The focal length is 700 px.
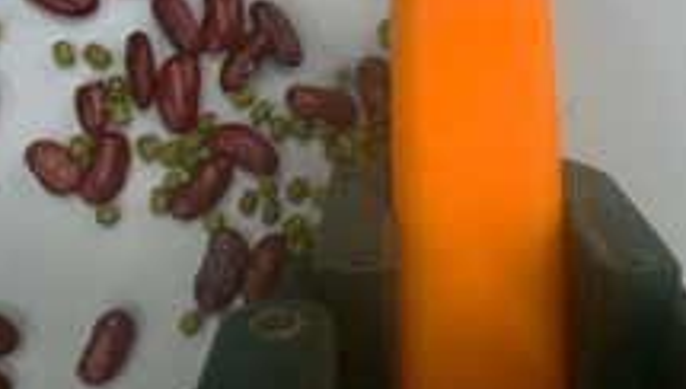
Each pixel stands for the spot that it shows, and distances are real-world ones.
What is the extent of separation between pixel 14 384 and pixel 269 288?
53 millimetres

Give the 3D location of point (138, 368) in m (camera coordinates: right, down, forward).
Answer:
(-0.041, 0.035, 0.144)

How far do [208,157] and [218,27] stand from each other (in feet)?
0.092

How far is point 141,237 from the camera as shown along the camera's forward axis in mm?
148

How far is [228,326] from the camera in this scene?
0.073 metres

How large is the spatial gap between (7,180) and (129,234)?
26mm

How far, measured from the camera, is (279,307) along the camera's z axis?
7.6 centimetres

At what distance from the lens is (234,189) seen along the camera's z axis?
5.94 inches

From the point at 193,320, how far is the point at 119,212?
0.089 ft

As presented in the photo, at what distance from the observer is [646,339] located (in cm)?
7.3

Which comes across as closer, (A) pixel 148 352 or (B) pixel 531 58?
(B) pixel 531 58

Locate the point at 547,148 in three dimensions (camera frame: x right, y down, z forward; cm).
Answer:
(2.5, -0.6, 8.1)

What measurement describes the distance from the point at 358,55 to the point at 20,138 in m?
0.072

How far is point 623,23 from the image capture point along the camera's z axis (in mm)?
165

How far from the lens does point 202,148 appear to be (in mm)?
151

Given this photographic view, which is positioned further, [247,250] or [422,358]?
[247,250]

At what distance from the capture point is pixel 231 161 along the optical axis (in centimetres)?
15.1

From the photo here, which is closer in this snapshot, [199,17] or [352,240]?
[352,240]

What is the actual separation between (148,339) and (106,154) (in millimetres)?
39

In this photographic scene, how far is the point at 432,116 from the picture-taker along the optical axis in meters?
0.080

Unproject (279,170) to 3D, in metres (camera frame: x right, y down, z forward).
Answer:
(-0.013, -0.005, 0.152)
